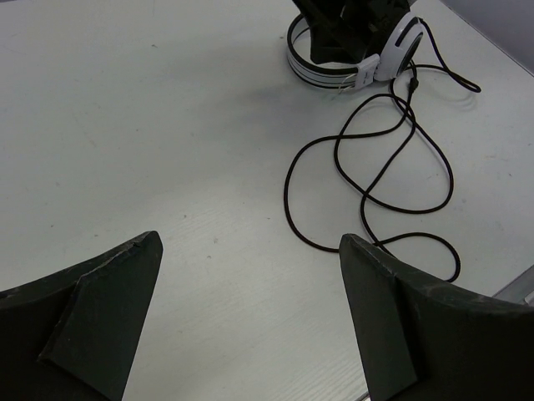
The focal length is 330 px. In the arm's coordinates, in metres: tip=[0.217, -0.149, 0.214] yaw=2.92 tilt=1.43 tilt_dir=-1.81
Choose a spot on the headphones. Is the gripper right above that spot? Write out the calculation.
Headphones: at (392, 42)
Spot straight below the gripper: (225, 324)
Gap right in the image ≈ 0.200 m
Gap up in the image ≈ 0.357 m
Image right, in the arm's axes = (cos(yaw), sin(yaw)) = (cos(2.92), sin(2.92)) = (-0.976, 0.220)
Image up, in the arm's axes = (-sin(yaw), cos(yaw)) = (-0.220, -0.976)
Move = gap right × image right + gap up × image up = 0.200 × (-0.976, 0.220) + 0.357 × (-0.220, -0.976) = (-0.274, -0.304) m
New position = tip + move = (0.217, -0.149) + (-0.274, -0.304) = (-0.057, -0.453) m
Distance to move = √((-0.274)² + (-0.304)²) = 0.409 m
Lined up (within 0.02 m)? 0.409 ≥ 0.02, so no
